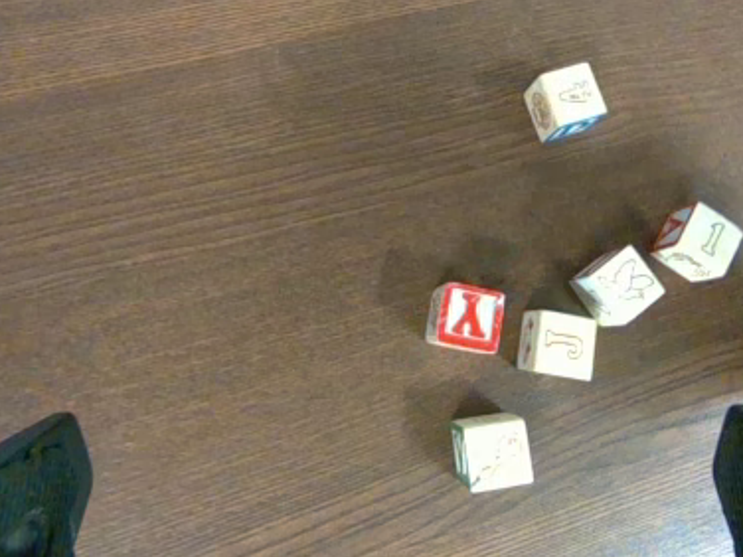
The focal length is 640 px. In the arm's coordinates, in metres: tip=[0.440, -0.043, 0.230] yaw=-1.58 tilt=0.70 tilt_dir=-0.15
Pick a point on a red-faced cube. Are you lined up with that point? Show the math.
Red-faced cube: pixel (465, 322)
Going straight down, the gripper lands at: (349, 391)
Offset right in the picture ≈ 0.054 m
Offset up in the picture ≈ 0.033 m
Picture right, in the arm's axes = (cos(yaw), sin(yaw)) = (cos(-1.58), sin(-1.58)) = (-0.009, -1.000)
Picture up, in the arm's axes = (-sin(yaw), cos(yaw)) = (1.000, -0.009)
Move = offset right * picture right + offset up * picture up = 0.054 * (-0.009, -1.000) + 0.033 * (1.000, -0.009) = (0.033, -0.054) m
Goal = tip + move = (0.440, -0.043) + (0.033, -0.054) = (0.473, -0.097) m
Distance to move = sqrt(0.033^2 + (-0.054)^2) = 0.063 m
Lined up (within 0.02 m)? 0.063 >= 0.02, so no
